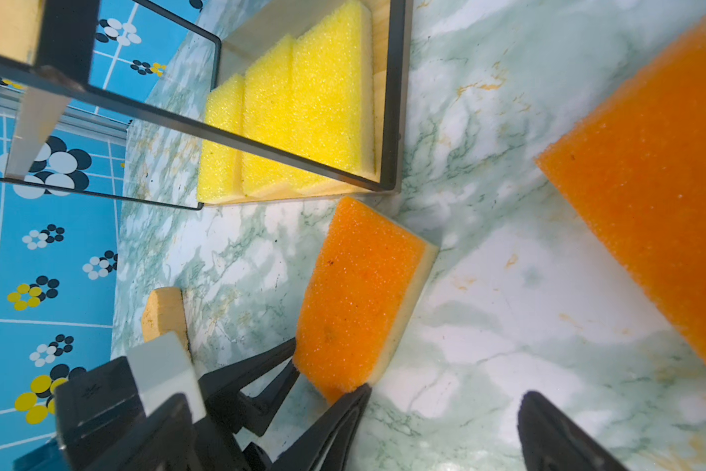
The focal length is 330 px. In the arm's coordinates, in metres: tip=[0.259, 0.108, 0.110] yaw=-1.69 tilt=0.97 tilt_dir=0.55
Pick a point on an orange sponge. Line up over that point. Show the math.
Orange sponge: pixel (679, 171)
Going straight down, the gripper lands at: (488, 363)
Offset right in the picture ≈ 0.080 m
Offset up in the picture ≈ 0.068 m
Picture right, in the arm's axes = (cos(yaw), sin(yaw)) = (cos(-1.69), sin(-1.69)) = (-0.119, -0.993)
Picture up, in the arm's axes = (-sin(yaw), cos(yaw)) = (0.993, -0.119)
Move = offset right × picture right + offset up × picture up = 0.080 × (-0.119, -0.993) + 0.068 × (0.993, -0.119) = (0.058, -0.088) m
Goal = tip + move = (0.259, 0.108) + (0.058, -0.088) = (0.317, 0.020) m
Distance to move = √(0.058² + (-0.088)²) = 0.105 m
Lined up before moving (within 0.02 m)? 0.105 ≥ 0.02, so no
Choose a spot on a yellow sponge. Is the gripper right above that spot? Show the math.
Yellow sponge: pixel (332, 79)
Going straight down, the gripper lands at: (488, 363)
Offset right in the picture ≈ -0.075 m
Offset up in the picture ≈ 0.167 m
Picture right, in the arm's axes = (cos(yaw), sin(yaw)) = (cos(-1.69), sin(-1.69)) = (-0.119, -0.993)
Picture up, in the arm's axes = (-sin(yaw), cos(yaw)) = (0.993, -0.119)
Move = offset right × picture right + offset up × picture up = -0.075 × (-0.119, -0.993) + 0.167 × (0.993, -0.119) = (0.175, 0.055) m
Goal = tip + move = (0.259, 0.108) + (0.175, 0.055) = (0.434, 0.163) m
Distance to move = √(0.175² + 0.055²) = 0.183 m
Lined up (within 0.02 m)? 0.183 ≥ 0.02, so no
